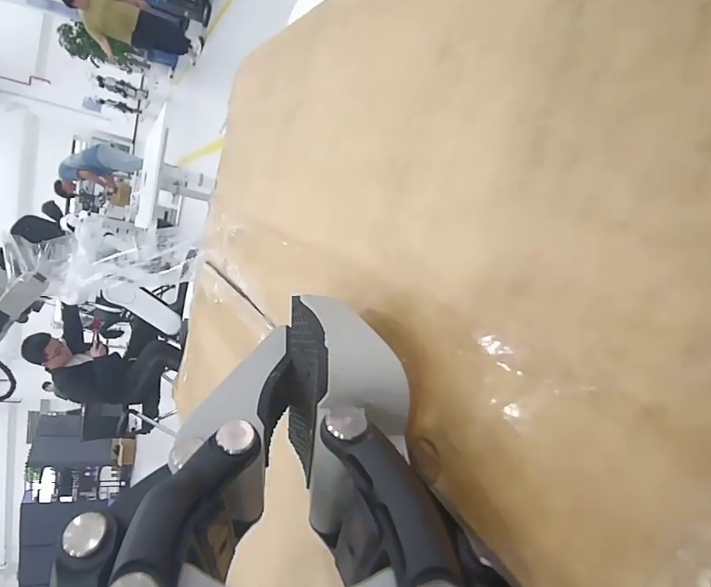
Distance from camera to the point at (285, 379): does it exceed 70 millimetres?
Answer: yes
Quick check: how far is the point at (148, 316) from the point at (285, 379) (mm)?
Answer: It's about 2171 millimetres.
Distance to the point at (68, 363) exceeds distance to the point at (281, 245) by how much (mm)?
Answer: About 1803 millimetres.
Estimate the camera's range to the point at (264, 99). Report lengths in mm.
Answer: It's roughly 205 millimetres from the lens.
Depth difference? the point at (114, 310) vs. the point at (205, 532). Report lengths in mm.
Answer: The point at (114, 310) sits 1993 millimetres further back.
Give me the depth of the point at (148, 316). Report lengths in mm.
Answer: Estimated at 1999 millimetres.
